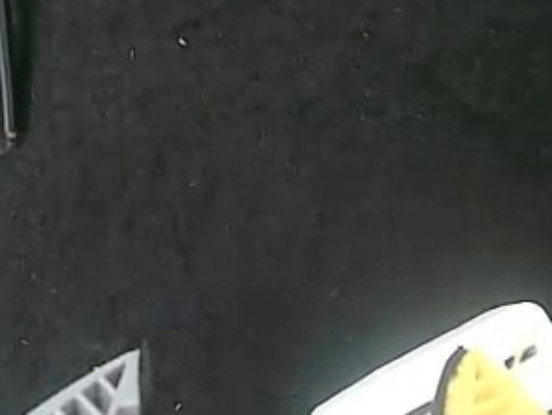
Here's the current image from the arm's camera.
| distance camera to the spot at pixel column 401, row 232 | 180 mm |
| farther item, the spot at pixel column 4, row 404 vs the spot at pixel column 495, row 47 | the spot at pixel column 495, row 47 |
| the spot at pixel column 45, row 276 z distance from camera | 168 mm |
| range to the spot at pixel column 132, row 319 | 169 mm |
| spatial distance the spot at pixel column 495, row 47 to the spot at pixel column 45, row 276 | 110 mm |
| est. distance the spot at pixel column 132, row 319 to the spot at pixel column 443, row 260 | 66 mm |
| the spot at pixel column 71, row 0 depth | 184 mm |
